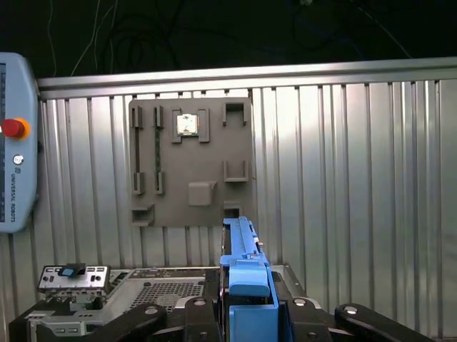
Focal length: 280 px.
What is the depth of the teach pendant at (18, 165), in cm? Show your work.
Physical size ≈ 28.9 cm
Opposite edges: (18, 54), (18, 230)
Size in the image = 230 − 54 = 176 px
Distance from the camera = focal length × physical size / size in the image = 280 × 28.9 / 176 = 46.0 cm
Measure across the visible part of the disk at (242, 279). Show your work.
Physical size ≈ 2.6 cm
Opposite edges: (219, 280), (272, 278)
Size in the image = √((272 − 219)² + (280 − 278)²) = 53 px
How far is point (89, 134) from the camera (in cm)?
49.0
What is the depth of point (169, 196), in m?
0.486
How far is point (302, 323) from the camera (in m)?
0.100
